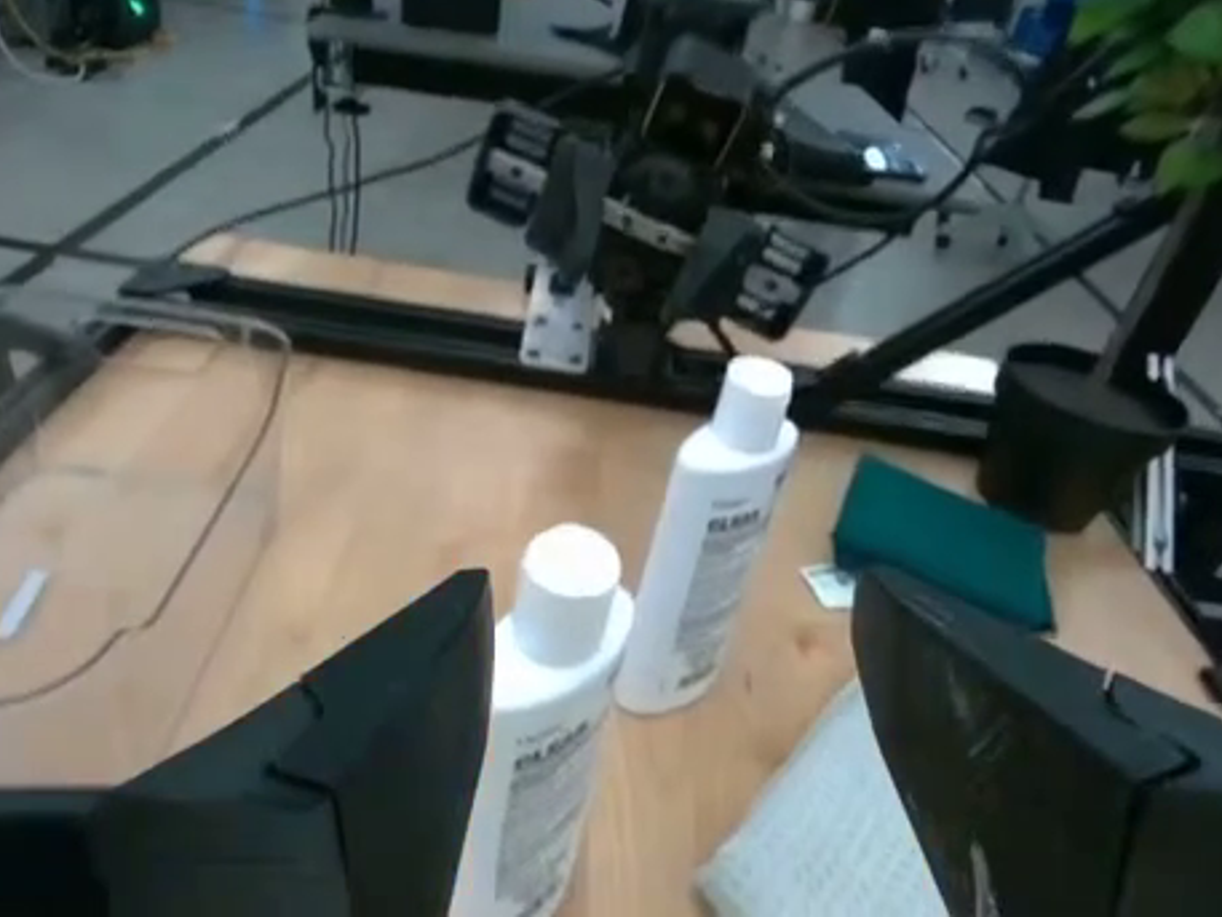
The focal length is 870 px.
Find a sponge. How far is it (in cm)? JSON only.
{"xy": [915, 528], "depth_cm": 53.0}
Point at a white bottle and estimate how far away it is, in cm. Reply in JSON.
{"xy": [731, 461], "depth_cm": 34.4}
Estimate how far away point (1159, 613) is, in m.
0.544
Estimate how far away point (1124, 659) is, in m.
0.503
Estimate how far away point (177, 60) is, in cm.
425.6
